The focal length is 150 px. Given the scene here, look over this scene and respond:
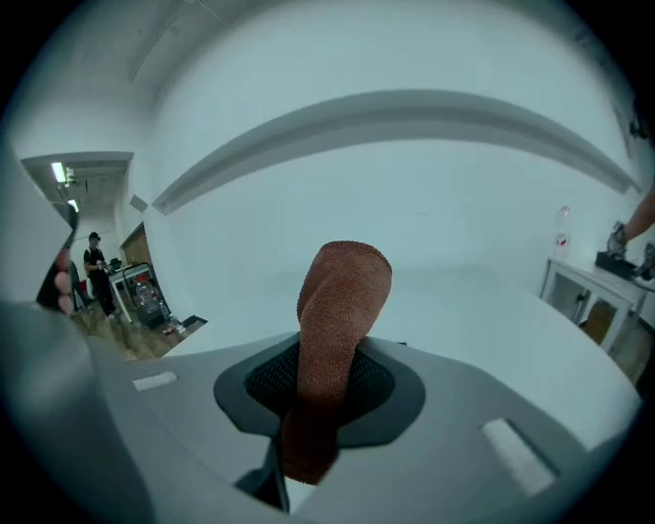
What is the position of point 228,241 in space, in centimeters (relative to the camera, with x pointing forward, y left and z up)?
(93.4, 66.3, 11.2)

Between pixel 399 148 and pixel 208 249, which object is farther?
pixel 208 249

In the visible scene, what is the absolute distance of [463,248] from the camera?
0.56 m

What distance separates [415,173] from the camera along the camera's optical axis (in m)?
0.55

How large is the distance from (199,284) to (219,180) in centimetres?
99.8

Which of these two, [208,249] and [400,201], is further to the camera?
[208,249]

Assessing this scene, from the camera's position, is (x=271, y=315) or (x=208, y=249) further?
(x=208, y=249)

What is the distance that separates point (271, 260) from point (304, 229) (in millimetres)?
283

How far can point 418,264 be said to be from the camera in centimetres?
63.6

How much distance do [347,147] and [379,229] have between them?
0.39m

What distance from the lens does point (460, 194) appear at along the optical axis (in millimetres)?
508

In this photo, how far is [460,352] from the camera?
0.22m

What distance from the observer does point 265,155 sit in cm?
70.3

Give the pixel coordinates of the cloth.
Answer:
(343, 302)

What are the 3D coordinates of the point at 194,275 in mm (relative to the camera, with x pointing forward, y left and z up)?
(1208, 1266, -174)

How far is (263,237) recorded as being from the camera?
839 mm

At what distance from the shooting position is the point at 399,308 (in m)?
0.38

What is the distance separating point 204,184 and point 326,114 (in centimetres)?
96.5
